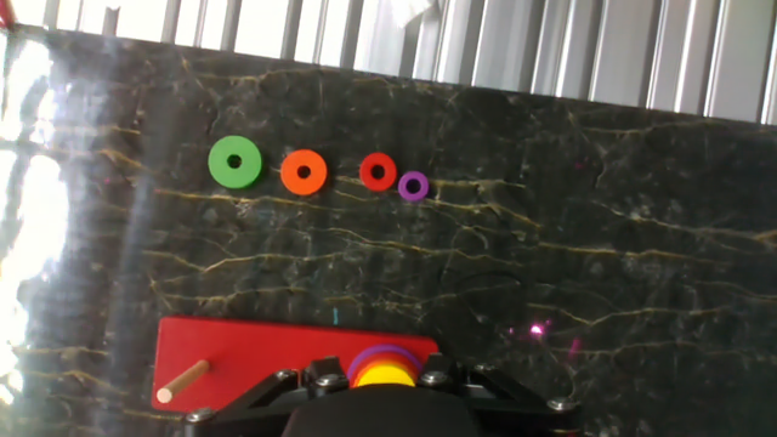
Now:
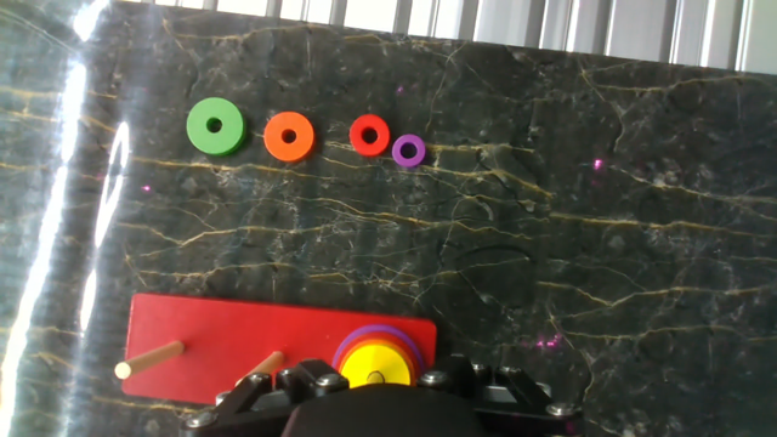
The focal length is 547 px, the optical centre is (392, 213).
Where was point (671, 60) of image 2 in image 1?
[648, 105]
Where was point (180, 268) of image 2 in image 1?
[202, 293]
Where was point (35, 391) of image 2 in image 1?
[69, 406]
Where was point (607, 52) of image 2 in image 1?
[591, 98]
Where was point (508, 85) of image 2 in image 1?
[502, 127]
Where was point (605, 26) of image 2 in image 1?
[589, 75]
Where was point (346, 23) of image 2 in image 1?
[356, 67]
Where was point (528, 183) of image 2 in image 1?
[520, 216]
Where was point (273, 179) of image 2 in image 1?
[289, 210]
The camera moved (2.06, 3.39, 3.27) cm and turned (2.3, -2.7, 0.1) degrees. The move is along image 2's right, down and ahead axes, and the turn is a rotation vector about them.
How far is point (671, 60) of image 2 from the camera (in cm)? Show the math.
Match in image 1: (648, 105)
Lens distortion: small
Without the rotation = (648, 105) rotated by (-2.3, 2.7, -0.1) degrees = (678, 125)
Parallax in y = 125 - 60 = 65 px
Pixels from centre = 125 - 213 = -88 px
Depth = (focal length * move down - pixels from centre * move ahead) / parallax = (547 * 3.39 - (-88) * 3.27) / 65 = (1854.33 - (-287.76)) / 65 = 2142.09 / 65 = 33.0 cm
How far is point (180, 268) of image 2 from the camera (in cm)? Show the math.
Match in image 1: (202, 293)
Lens distortion: small
Without the rotation = (202, 293) rotated by (-2.3, 2.7, -0.1) degrees = (229, 314)
Parallax in x = 229 - 180 = 49 px
Pixels from centre = 229 - 392 = -163 px
Depth = (focal length * move right - pixels from centre * move ahead) / parallax = (547 * 2.06 - (-163) * 3.27) / 49 = (1126.82 - (-533.01)) / 49 = 1659.83 / 49 = 33.9 cm
